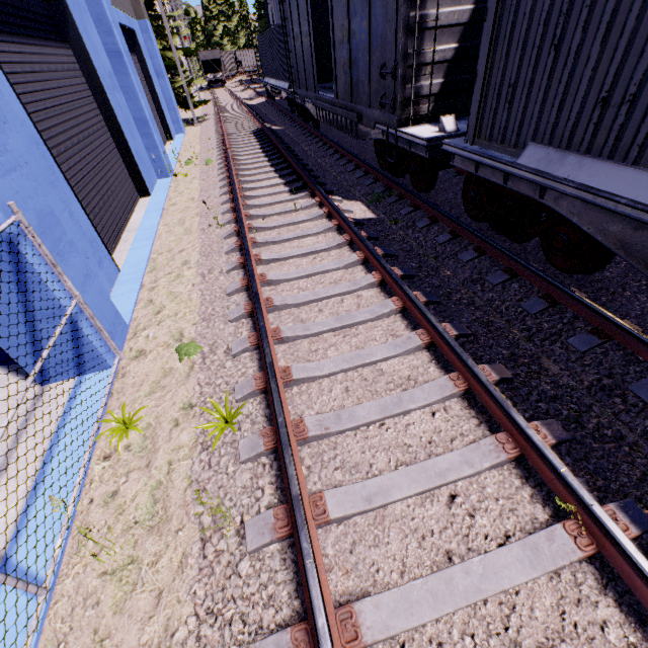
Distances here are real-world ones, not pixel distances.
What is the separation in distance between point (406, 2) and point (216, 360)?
7.00 m

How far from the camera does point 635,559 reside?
6.92 feet

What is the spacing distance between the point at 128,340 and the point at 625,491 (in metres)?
6.09

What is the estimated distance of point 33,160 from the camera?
4.73 meters

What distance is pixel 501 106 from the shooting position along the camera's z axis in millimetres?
4773

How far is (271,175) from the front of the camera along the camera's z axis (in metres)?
10.4

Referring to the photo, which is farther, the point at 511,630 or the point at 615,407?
the point at 615,407

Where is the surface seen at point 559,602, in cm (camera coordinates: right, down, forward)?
(161, 191, 221)

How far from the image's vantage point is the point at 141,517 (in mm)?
2992

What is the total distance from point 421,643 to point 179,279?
20.1 ft

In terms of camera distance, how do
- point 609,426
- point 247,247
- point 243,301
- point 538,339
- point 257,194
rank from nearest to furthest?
point 609,426 → point 538,339 → point 243,301 → point 247,247 → point 257,194

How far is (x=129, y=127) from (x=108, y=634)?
12.1 meters

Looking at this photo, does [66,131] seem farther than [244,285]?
Yes

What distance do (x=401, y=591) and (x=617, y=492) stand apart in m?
1.99

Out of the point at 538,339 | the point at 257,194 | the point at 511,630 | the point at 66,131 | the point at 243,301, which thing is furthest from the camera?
the point at 257,194

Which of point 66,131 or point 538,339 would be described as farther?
point 66,131

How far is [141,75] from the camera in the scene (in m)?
15.5

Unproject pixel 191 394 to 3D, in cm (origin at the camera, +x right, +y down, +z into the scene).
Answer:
(-165, 88, 405)

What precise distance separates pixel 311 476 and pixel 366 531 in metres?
0.65

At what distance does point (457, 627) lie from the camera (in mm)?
2166

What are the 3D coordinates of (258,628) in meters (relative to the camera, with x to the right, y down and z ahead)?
(-0.46, 2.14, 2.28)

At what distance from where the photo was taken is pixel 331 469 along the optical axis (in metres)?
3.06

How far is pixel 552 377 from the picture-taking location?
3.71 metres
